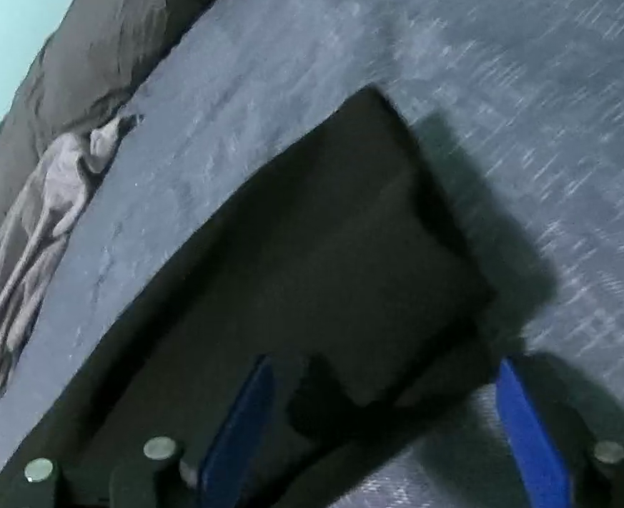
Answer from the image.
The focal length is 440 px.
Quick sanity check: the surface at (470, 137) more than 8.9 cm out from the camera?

yep

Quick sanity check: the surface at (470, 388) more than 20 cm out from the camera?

nope

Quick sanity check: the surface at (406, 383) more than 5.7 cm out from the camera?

yep

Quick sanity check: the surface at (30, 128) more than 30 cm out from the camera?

yep

